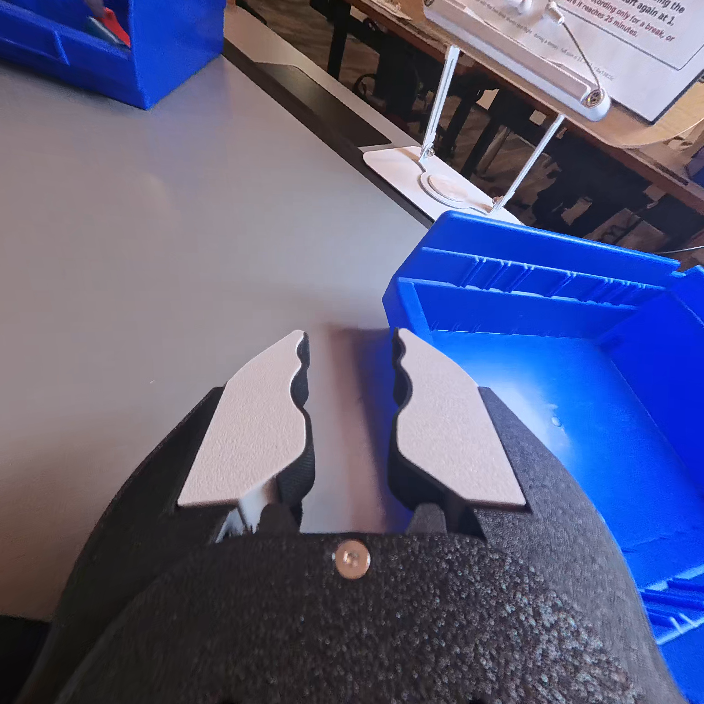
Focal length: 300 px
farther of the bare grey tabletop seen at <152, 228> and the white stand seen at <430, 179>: The white stand.
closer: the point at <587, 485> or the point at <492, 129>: The point at <587, 485>.
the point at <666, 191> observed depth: 1.042 metres.
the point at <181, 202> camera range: 0.264 metres.
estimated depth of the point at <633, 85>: 0.248 metres.
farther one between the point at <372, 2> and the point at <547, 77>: The point at <372, 2>.
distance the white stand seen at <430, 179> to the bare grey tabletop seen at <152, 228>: 0.358 metres.
